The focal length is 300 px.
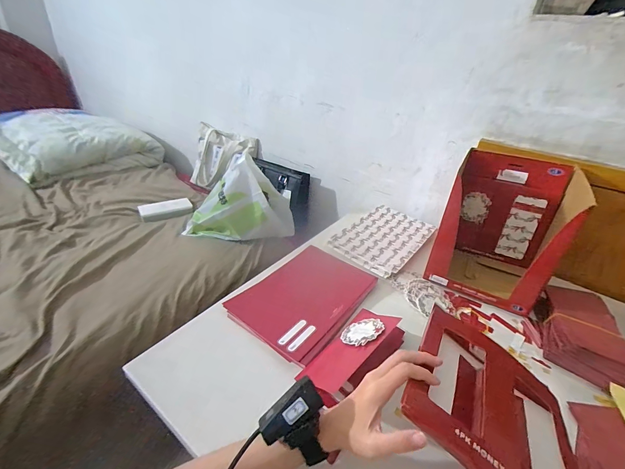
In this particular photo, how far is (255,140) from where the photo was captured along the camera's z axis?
3.835 feet

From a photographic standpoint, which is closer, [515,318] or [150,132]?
[515,318]

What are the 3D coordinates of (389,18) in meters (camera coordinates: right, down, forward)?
(0.190, -0.535, 0.756)

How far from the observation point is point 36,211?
1.090 m

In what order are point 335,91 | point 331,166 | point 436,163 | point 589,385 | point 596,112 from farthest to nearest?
point 331,166, point 335,91, point 436,163, point 596,112, point 589,385

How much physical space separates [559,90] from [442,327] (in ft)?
1.797

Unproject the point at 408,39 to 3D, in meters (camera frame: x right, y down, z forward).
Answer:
(0.233, -0.472, 0.739)

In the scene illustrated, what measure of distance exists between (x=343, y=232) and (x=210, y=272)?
36.6 centimetres

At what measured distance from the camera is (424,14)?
70.5cm

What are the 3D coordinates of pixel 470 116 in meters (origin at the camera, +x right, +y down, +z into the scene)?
(0.376, -0.279, 0.723)

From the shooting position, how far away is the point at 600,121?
59.1cm

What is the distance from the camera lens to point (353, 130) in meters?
0.909

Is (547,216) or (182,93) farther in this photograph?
(182,93)

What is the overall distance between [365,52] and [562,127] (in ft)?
1.613

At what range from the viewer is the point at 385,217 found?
850mm

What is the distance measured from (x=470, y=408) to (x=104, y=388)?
62.2 centimetres

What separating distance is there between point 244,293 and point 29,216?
101.2cm

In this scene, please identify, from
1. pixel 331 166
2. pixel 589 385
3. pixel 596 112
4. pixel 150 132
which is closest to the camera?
pixel 589 385

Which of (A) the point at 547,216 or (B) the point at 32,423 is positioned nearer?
(B) the point at 32,423

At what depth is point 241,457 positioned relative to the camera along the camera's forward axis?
0.310 metres

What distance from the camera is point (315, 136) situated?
3.242ft

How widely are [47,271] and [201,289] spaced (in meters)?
0.386

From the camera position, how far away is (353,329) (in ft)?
1.649
